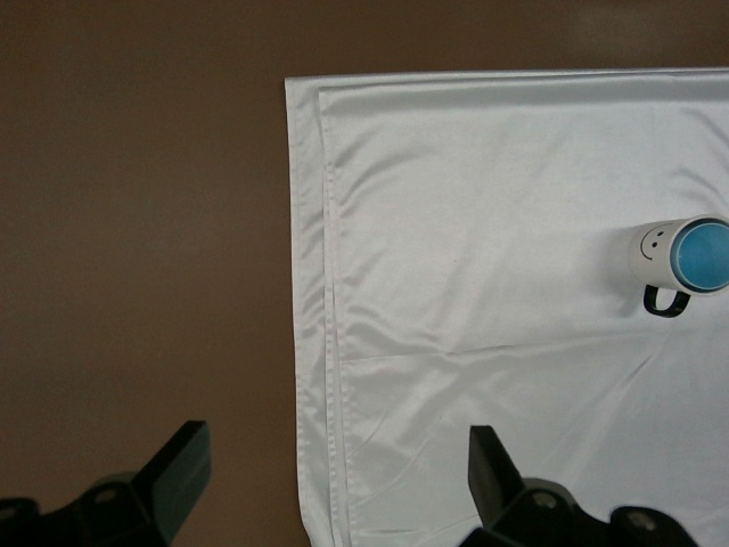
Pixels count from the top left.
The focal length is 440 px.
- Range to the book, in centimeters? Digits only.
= Book not found.
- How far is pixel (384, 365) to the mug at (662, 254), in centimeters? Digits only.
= 36.3
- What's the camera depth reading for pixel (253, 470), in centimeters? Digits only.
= 60.5
